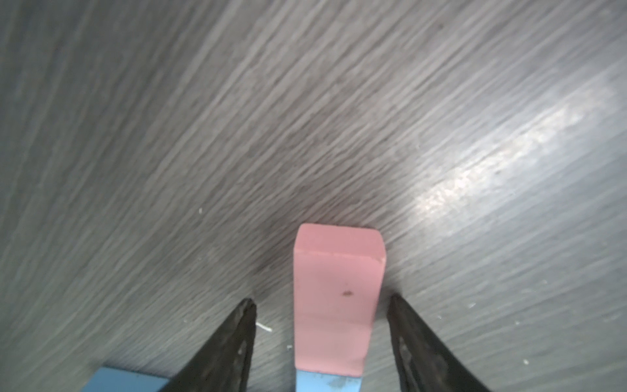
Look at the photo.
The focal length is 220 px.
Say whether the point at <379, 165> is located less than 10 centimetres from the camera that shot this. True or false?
true
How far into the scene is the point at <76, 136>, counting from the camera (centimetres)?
7.5 centimetres
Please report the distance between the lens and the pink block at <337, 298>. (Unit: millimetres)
71 millimetres
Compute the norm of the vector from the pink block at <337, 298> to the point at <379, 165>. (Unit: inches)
1.7 inches
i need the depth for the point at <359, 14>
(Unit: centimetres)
5.5 centimetres
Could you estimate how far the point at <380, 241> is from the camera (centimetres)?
7.2 centimetres
